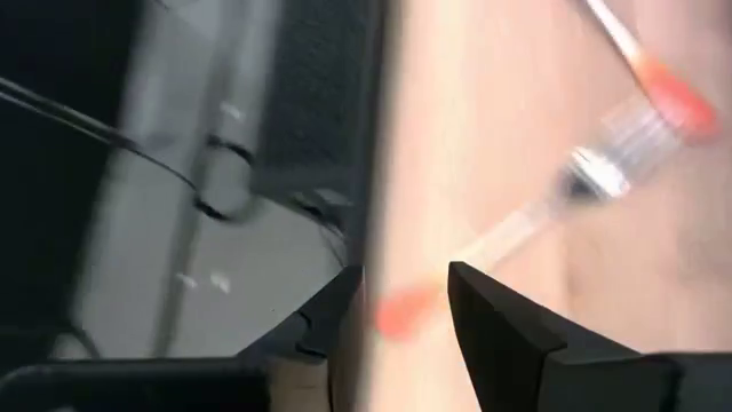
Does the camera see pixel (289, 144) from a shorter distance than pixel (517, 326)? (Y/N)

N.

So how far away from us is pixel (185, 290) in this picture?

About 1385 mm.

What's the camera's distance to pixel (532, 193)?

About 217 mm.

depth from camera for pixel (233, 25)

About 1682 mm.

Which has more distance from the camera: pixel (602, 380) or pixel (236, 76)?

Pixel (236, 76).

